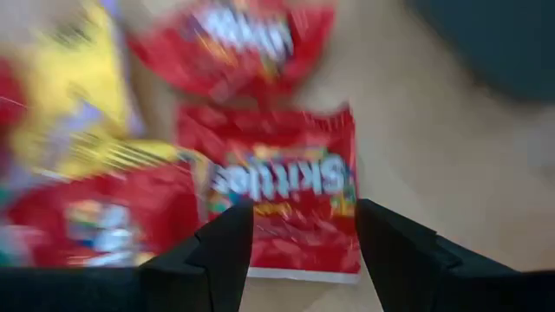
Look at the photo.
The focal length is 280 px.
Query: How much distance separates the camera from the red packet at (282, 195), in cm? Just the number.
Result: 11.7
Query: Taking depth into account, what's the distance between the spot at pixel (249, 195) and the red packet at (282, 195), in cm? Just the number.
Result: 1.4
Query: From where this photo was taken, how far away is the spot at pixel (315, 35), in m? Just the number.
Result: 0.124
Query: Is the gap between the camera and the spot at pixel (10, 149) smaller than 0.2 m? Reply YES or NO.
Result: YES
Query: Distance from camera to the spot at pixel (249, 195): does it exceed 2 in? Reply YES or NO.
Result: YES
